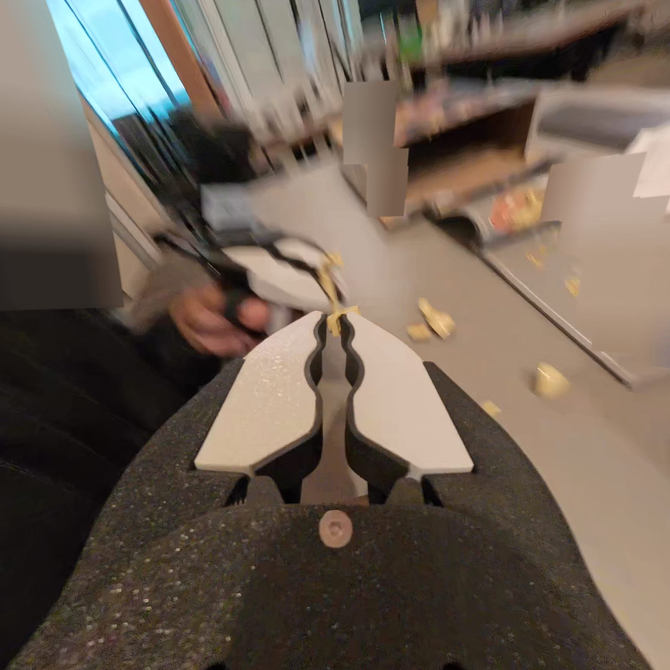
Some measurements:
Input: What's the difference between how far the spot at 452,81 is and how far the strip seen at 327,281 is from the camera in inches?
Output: 100 inches
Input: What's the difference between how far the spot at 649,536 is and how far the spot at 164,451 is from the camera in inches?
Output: 3 inches
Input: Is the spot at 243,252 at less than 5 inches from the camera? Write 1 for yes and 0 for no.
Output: 0
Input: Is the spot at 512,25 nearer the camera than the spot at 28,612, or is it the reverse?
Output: the spot at 28,612
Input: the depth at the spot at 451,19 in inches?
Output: 107 inches
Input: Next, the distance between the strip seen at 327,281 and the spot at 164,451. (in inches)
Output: 5 inches
